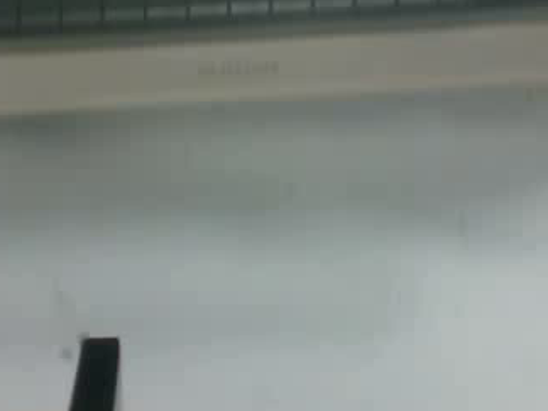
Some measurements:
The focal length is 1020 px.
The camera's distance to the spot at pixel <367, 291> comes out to 0.55 m.
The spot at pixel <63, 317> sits 0.53 m from the camera.
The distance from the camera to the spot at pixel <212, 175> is 0.57 m.
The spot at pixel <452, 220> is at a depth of 0.57 m.
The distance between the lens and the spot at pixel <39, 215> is 0.55 m.
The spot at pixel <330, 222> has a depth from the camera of 0.56 m.
